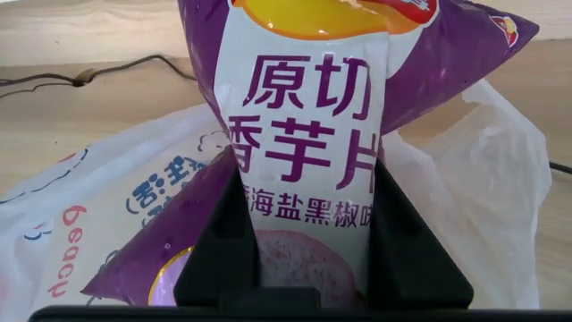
(1) Estimate the distance between the camera and point x=277, y=28. No need to be exact. Don't use digits.
Solution: three inches
(2) Less than 1 inch between the lens and point x=197, y=281? Answer yes or no.
Solution: no
(3) At what distance from the camera does point x=334, y=201 appear? No need to be exact. Don't use digits.
Solution: three inches
(4) Point x=40, y=108: more than 30 inches from the lens or not? Answer yes or no.
Solution: no
(5) distance from camera to point x=105, y=41? No need to be exact. Don't use digits.
Solution: eighteen inches
(6) Tell me the distance between point x=105, y=41 and point x=288, y=186. No need to be exact. Don't use digits.
Solution: twenty-one inches
(7) In this image, is point x=288, y=186 over 6 inches away from the camera? Answer yes or no.
Solution: no
(8) Tell me how far into the scene point x=252, y=95 sits, measured from the camera. No need to be exact. Don't use digits.
Solution: three inches
